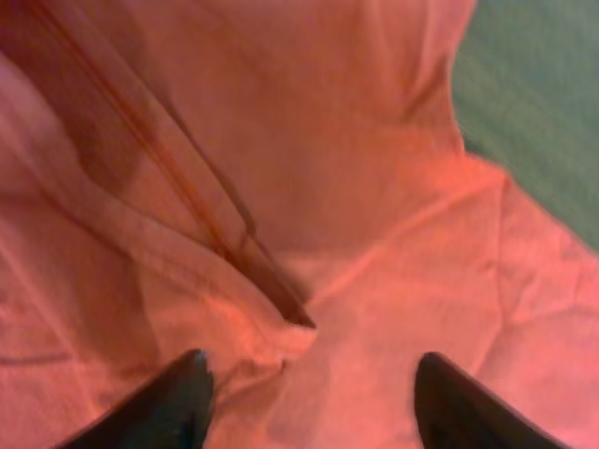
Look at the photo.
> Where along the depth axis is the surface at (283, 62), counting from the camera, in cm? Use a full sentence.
As far as I can tell, the surface at (283, 62) is 16.4cm from the camera.
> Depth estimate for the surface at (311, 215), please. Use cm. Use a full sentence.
Relative to the camera, the surface at (311, 215) sits at a depth of 15.9cm.
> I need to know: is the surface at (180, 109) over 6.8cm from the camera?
Yes.
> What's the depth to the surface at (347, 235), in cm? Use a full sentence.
The surface at (347, 235) sits 16.0cm from the camera.
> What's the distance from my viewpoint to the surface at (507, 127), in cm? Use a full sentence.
From the viewpoint of this photo, the surface at (507, 127) is 18.3cm away.
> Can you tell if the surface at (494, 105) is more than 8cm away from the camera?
Yes.
